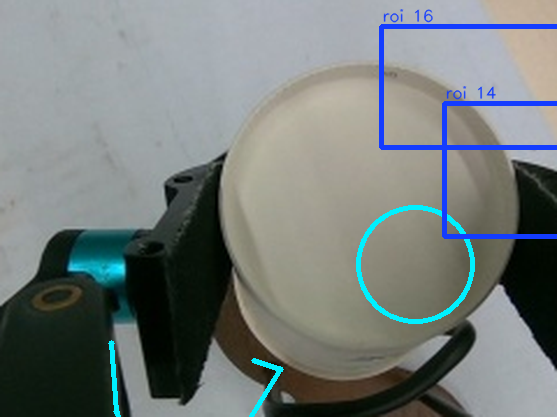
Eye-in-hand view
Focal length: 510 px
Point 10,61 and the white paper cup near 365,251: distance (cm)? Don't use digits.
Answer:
twenty-eight centimetres
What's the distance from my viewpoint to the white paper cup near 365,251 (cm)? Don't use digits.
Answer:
ten centimetres
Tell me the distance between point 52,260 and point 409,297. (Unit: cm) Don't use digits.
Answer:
six centimetres
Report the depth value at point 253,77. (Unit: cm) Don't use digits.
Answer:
thirty centimetres
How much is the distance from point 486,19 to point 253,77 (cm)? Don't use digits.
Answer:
fifteen centimetres
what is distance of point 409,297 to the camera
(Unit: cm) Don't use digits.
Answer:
nine centimetres
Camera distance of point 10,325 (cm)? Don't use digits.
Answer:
seven centimetres
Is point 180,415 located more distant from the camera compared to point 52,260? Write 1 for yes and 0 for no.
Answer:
1
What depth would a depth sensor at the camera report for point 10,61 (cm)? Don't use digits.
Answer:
thirty centimetres
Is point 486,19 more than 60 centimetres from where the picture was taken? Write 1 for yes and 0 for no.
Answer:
0
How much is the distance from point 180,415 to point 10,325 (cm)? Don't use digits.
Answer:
twenty-one centimetres
